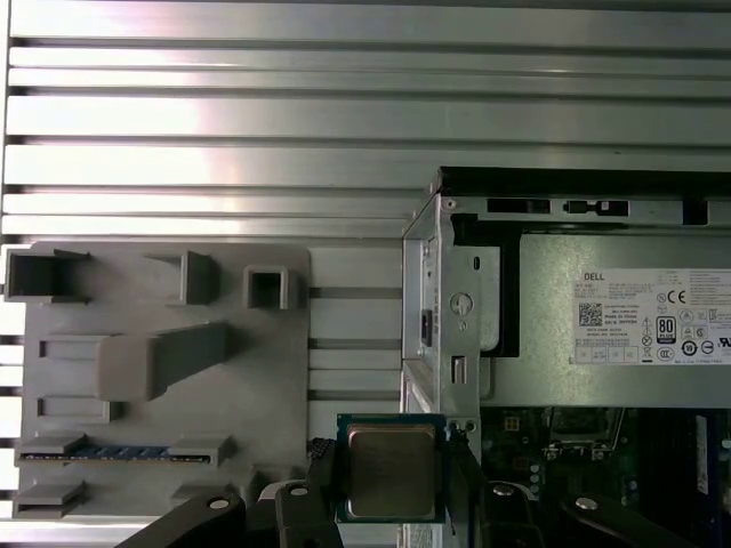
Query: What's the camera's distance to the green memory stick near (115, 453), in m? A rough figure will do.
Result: 0.33
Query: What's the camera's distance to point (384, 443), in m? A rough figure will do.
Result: 0.15
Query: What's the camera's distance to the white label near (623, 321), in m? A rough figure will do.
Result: 0.20
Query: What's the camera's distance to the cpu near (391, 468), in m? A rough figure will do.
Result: 0.15
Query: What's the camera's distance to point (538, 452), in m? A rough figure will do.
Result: 0.33
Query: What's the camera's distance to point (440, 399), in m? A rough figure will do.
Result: 0.18
